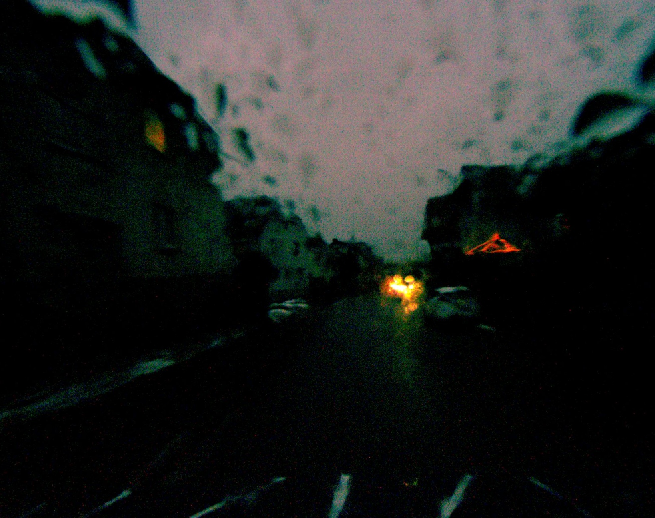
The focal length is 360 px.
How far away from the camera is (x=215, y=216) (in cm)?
1727

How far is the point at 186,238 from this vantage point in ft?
44.9

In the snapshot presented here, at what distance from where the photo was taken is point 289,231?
37.8 m

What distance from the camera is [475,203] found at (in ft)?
110

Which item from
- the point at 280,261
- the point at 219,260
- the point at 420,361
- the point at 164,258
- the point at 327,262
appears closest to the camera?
the point at 420,361

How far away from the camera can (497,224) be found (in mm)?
29015

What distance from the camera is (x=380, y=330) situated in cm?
1416

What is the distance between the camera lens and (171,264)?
40.4 feet

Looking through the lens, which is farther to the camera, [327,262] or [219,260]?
[327,262]

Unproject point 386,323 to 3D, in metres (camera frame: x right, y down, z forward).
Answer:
(2.80, 3.04, 16.92)

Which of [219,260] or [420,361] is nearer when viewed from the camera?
[420,361]

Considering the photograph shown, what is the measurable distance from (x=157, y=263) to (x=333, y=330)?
658cm

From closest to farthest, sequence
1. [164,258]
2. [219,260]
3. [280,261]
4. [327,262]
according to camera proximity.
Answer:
[164,258] → [219,260] → [280,261] → [327,262]

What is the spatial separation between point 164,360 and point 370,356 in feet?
15.7

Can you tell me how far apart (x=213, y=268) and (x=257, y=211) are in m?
20.7

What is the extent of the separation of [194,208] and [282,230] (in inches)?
863

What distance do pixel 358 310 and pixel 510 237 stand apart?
539 inches

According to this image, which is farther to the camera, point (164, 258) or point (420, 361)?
point (164, 258)

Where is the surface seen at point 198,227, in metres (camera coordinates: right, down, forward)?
(-5.15, -1.22, 15.01)

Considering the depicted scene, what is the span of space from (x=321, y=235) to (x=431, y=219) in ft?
71.6

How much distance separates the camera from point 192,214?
14443mm

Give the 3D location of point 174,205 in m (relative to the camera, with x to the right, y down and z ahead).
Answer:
(-5.23, -1.80, 12.97)

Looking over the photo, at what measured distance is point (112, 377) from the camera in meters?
6.61
